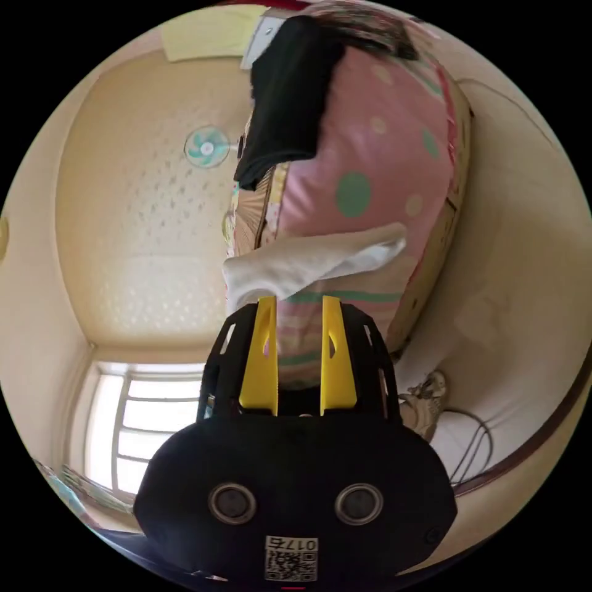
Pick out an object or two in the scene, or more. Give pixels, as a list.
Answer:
- black garment (290, 92)
- shoe (425, 401)
- cable (475, 444)
- pink sheet (364, 185)

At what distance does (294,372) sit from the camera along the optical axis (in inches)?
18.71

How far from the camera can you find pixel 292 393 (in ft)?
1.692
